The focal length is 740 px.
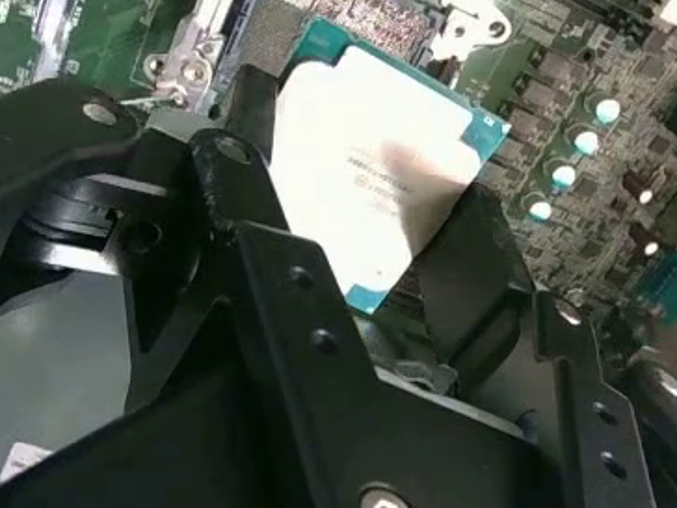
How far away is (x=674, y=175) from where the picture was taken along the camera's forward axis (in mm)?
265

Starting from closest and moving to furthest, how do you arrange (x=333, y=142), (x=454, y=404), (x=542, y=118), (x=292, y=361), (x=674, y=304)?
(x=292, y=361) < (x=454, y=404) < (x=333, y=142) < (x=542, y=118) < (x=674, y=304)

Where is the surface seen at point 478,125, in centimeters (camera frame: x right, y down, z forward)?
(2.7, -2.5, 14.3)

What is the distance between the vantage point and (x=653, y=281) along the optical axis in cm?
28.7

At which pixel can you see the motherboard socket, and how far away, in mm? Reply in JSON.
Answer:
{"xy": [345, 0], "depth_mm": 224}

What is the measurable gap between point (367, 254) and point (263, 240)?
0.066 m

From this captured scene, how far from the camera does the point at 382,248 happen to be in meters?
0.154

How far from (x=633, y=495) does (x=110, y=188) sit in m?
0.075

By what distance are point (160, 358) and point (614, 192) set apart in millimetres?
213

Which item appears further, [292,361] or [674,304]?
[674,304]

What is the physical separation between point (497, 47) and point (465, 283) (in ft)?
0.415

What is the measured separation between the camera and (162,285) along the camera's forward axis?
0.107 meters

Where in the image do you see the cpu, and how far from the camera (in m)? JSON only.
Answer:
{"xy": [376, 157], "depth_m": 0.144}

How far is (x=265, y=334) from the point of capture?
0.253ft

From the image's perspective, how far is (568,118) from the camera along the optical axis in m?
0.252

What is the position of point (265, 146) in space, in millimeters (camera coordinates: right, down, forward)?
(-12, -18, 121)

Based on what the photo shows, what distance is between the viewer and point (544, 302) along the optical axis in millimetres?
122

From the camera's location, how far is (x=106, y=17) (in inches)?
8.91

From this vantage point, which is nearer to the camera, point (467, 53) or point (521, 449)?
point (521, 449)
